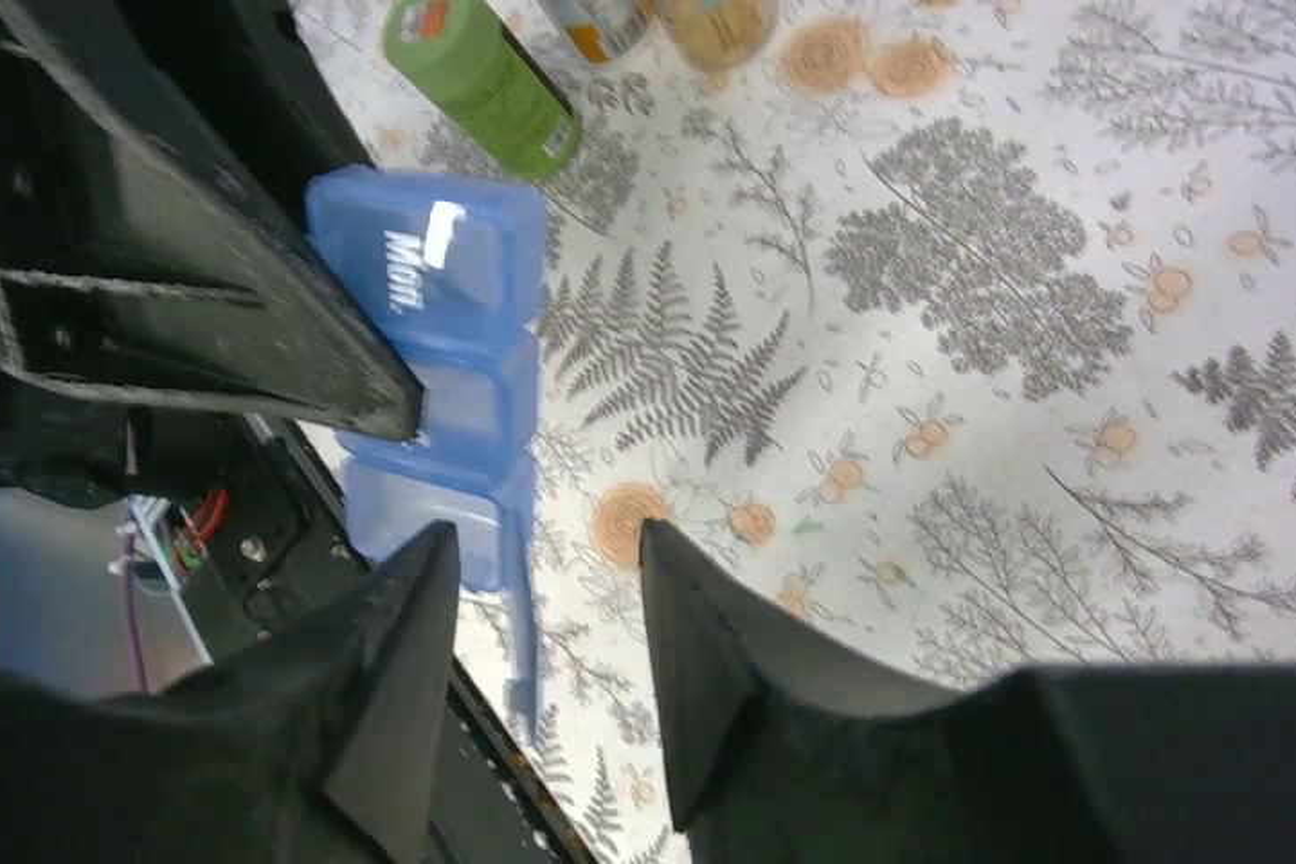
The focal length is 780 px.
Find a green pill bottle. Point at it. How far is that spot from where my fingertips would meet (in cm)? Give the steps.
Where the fingertips would meet: pixel (548, 536), depth ≈ 14.9 cm
Green pill bottle: pixel (447, 40), depth ≈ 33.4 cm
Ahead = object depth - fingertip depth = 33.4 - 14.9 = 18.5 cm
Right of the fingertips ≈ -4.5 cm
Down from the fingertips ≈ -19.1 cm
Total distance = sqrt(ahead^2 + right^2 + down^2) = sqrt(18.5^2 + (-4.5)^2 + (-19.1)^2) = 27.0 cm
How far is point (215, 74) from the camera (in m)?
0.16
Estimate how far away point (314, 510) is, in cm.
46.5
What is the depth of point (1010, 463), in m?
0.29
